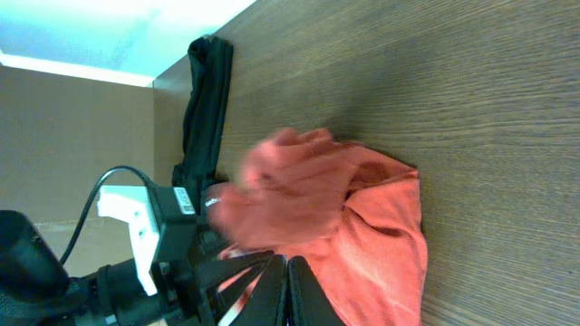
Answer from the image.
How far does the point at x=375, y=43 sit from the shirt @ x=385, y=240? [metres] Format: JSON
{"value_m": 0.198}
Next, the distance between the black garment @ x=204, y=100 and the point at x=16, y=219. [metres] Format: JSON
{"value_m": 0.433}
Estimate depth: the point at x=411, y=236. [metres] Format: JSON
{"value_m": 0.247}
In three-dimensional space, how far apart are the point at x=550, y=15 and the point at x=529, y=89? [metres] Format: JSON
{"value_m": 0.049}
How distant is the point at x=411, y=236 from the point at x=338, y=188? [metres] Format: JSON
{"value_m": 0.075}
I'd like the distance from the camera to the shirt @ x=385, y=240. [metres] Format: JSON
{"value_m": 0.252}
